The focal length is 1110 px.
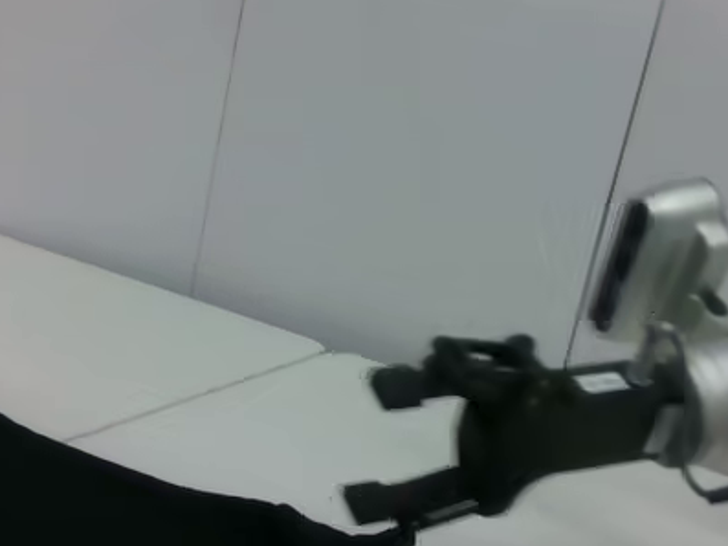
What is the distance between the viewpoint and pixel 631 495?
783 millimetres

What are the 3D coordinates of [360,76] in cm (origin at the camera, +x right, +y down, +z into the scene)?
(-0.3, -16.9, 96.1)

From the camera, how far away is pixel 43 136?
107.0 cm

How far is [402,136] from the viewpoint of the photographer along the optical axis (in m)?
0.956

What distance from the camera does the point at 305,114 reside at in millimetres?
982

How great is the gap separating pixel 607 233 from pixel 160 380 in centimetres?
37.6

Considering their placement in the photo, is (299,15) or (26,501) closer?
(26,501)

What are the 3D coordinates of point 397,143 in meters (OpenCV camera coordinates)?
(0.028, -0.110, 0.959)

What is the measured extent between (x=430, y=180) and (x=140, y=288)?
290 millimetres

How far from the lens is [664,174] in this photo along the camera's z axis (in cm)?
89.1

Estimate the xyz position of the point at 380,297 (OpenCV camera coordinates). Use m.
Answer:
(0.015, 0.022, 0.983)

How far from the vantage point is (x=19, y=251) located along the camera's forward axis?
105.6cm

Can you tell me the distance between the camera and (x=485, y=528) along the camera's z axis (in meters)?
0.669

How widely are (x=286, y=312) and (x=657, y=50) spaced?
0.382 meters

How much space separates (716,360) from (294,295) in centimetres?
52.9

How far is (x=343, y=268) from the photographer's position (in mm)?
990

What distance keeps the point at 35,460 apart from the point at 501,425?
264mm

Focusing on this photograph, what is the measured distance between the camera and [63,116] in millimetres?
1059

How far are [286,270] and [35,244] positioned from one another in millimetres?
271

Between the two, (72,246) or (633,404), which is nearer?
(633,404)

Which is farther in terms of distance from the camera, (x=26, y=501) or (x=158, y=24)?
(x=158, y=24)
